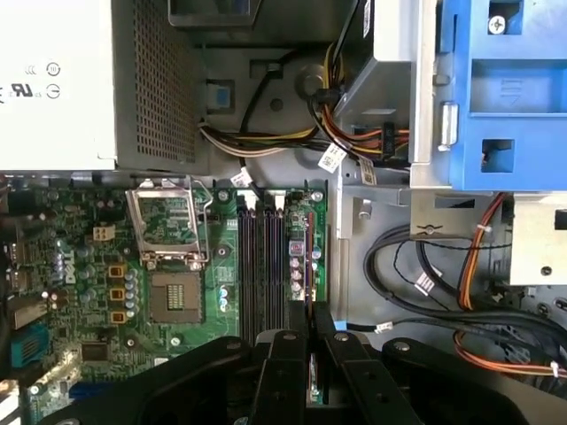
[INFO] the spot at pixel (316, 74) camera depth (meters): 0.270
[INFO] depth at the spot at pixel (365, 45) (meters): 0.137
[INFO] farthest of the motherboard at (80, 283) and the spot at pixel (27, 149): motherboard at (80, 283)
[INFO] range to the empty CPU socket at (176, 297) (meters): 0.275
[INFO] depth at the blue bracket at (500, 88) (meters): 0.116
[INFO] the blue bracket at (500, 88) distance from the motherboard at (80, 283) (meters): 0.299
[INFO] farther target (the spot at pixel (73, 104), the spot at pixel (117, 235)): spot at pixel (117, 235)
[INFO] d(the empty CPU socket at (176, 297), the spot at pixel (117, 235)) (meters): 0.067
